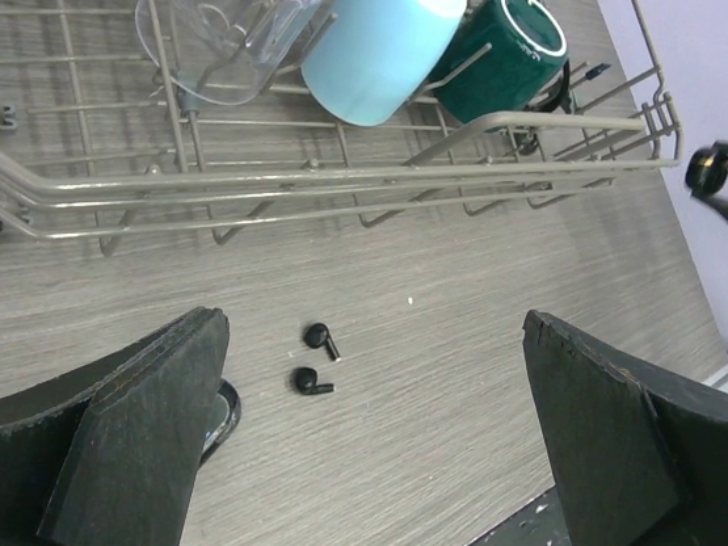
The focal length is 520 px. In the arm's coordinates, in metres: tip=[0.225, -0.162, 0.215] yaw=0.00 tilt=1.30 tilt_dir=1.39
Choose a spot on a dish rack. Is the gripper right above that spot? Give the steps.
Dish rack: pixel (88, 147)
Spot straight below the gripper: (193, 391)
Error right in the image ≈ -0.081 m
Error up in the image ≈ 0.119 m
Image right, in the arm's axes = (cos(yaw), sin(yaw)) = (cos(0.00), sin(0.00)) = (1.000, 0.000)
Image up, in the arm's axes = (-sin(yaw), cos(yaw)) = (0.000, 1.000)
Move = error right × image right + error up × image up = -0.081 × (1.000, 0.000) + 0.119 × (0.000, 1.000) = (-0.081, 0.119) m
Goal = tip + move = (0.225, -0.162) + (-0.081, 0.119) = (0.144, -0.043) m
Distance to move = √((-0.081)² + 0.119²) = 0.144 m
Lined up (within 0.02 m)? 0.144 ≥ 0.02, so no
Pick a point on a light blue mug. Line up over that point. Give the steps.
Light blue mug: pixel (400, 9)
Spot straight below the gripper: (193, 391)
Error right in the image ≈ 0.055 m
Error up in the image ≈ 0.206 m
Image right, in the arm's axes = (cos(yaw), sin(yaw)) = (cos(0.00), sin(0.00)) = (1.000, 0.000)
Image up, in the arm's axes = (-sin(yaw), cos(yaw)) = (0.000, 1.000)
Move = error right × image right + error up × image up = 0.055 × (1.000, 0.000) + 0.206 × (0.000, 1.000) = (0.055, 0.206) m
Goal = tip + move = (0.225, -0.162) + (0.055, 0.206) = (0.280, 0.044) m
Distance to move = √(0.055² + 0.206²) = 0.213 m
Already lined up (within 0.02 m)? 0.213 ≥ 0.02, so no
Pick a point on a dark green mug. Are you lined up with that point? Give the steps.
Dark green mug: pixel (529, 53)
Spot straight below the gripper: (193, 391)
Error right in the image ≈ 0.178 m
Error up in the image ≈ 0.243 m
Image right, in the arm's axes = (cos(yaw), sin(yaw)) = (cos(0.00), sin(0.00)) = (1.000, 0.000)
Image up, in the arm's axes = (-sin(yaw), cos(yaw)) = (0.000, 1.000)
Move = error right × image right + error up × image up = 0.178 × (1.000, 0.000) + 0.243 × (0.000, 1.000) = (0.178, 0.243) m
Goal = tip + move = (0.225, -0.162) + (0.178, 0.243) = (0.403, 0.081) m
Distance to move = √(0.178² + 0.243²) = 0.301 m
Lined up (within 0.02 m)? 0.301 ≥ 0.02, so no
